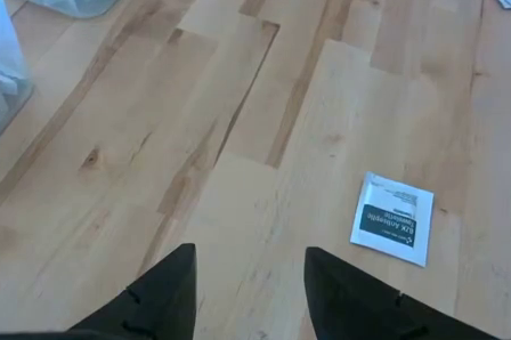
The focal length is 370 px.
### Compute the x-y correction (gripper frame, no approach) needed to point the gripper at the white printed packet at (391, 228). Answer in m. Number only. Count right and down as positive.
(0.104, 0.049)

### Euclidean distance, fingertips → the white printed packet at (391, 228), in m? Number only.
0.173

